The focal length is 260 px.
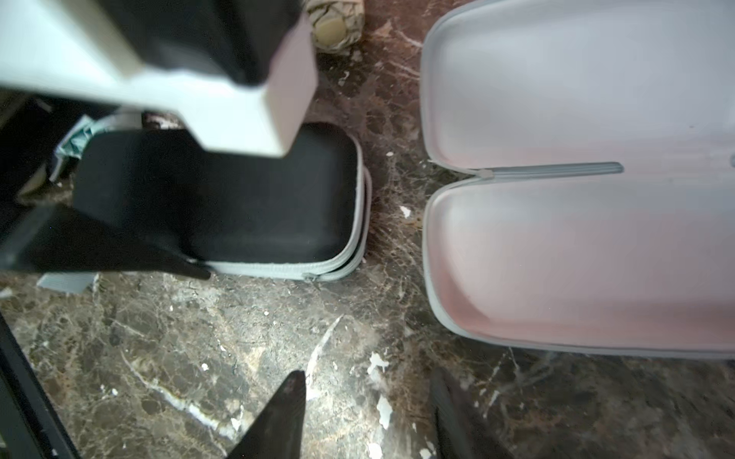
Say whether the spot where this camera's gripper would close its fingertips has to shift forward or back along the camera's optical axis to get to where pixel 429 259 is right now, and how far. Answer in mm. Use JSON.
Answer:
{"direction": "forward", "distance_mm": 46}

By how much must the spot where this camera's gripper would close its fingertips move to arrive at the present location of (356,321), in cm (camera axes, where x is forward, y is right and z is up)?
(6.9, -0.5, 0.0)

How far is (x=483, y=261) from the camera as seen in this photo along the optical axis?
15.2cm

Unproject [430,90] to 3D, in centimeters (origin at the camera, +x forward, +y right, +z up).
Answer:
(15.8, 4.1, 8.4)

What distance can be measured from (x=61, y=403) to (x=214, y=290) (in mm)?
143

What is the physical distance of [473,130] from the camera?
152mm

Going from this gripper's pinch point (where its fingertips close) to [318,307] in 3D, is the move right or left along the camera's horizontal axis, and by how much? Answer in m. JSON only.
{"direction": "left", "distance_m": 0.031}

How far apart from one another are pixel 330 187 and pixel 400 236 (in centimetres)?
6.2

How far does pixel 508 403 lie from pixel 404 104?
18.9 centimetres

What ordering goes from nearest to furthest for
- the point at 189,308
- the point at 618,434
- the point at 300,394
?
1. the point at 300,394
2. the point at 618,434
3. the point at 189,308

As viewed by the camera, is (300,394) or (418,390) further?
(418,390)

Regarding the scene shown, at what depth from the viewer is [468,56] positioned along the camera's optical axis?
152mm

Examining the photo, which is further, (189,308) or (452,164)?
(189,308)

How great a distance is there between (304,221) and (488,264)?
10.8 centimetres

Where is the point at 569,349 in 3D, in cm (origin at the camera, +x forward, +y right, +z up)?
(11.5, 9.2, -4.7)

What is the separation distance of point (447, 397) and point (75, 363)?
0.279 metres

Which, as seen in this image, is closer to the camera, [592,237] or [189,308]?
[592,237]

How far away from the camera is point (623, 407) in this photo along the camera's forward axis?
0.423 ft

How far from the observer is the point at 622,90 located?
13.3cm

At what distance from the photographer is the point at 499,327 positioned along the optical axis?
135 mm

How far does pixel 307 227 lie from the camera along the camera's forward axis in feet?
0.420

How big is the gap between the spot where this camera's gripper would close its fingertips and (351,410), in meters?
0.075

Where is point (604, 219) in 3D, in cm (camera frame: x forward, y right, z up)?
(14.3, 13.4, 0.9)

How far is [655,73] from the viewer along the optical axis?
12.8cm

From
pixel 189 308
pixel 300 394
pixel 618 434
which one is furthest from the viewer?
pixel 189 308

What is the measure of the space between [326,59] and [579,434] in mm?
282

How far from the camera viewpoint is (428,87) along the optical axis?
15.8 centimetres
